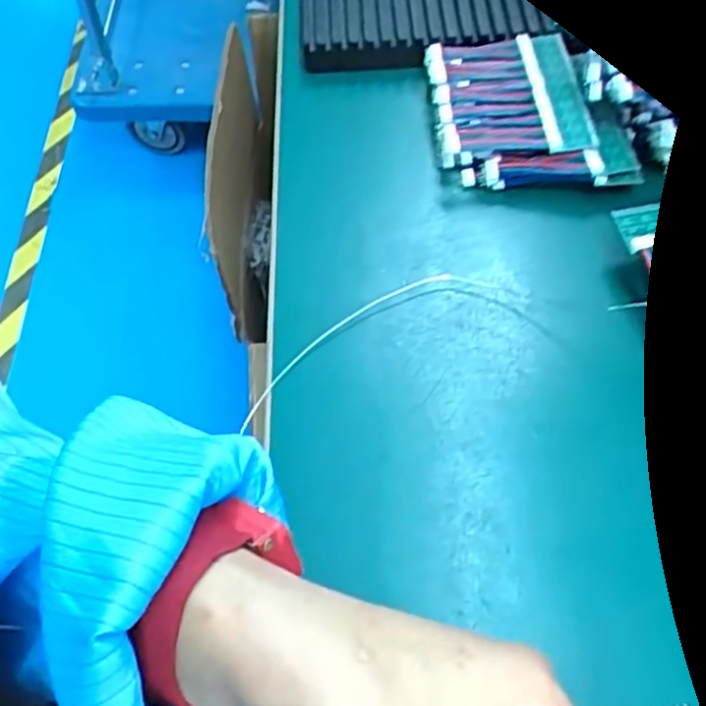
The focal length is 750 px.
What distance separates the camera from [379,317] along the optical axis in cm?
36.9

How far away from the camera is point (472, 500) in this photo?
1.029 feet

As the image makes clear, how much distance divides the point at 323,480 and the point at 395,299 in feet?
0.334

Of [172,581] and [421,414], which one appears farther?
[421,414]

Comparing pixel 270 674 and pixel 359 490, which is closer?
pixel 270 674

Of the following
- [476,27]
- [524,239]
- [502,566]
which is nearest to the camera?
[502,566]

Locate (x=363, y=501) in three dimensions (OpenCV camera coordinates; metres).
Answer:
(0.004, 0.063, 0.315)

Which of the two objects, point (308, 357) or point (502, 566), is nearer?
point (502, 566)

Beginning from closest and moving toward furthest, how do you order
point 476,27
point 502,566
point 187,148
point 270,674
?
point 270,674
point 502,566
point 476,27
point 187,148

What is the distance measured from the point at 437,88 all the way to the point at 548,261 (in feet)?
0.417

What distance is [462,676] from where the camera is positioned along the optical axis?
0.622 feet

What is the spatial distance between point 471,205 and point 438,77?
8.1cm

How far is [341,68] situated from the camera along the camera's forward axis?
47.7 centimetres

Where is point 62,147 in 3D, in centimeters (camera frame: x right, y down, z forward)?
(-62.5, -44.3, 160.8)

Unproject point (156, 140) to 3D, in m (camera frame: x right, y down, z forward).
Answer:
(-0.391, -0.424, 1.490)

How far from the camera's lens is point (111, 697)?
18.2 cm

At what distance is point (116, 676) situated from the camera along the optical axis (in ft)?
0.599

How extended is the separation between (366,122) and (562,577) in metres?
0.331

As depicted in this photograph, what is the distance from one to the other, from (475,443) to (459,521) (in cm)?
3.8

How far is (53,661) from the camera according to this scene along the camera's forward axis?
18.6 centimetres

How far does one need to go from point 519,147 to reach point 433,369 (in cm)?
13.8

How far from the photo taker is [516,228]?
0.396 metres

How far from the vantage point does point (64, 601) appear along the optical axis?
0.189 metres
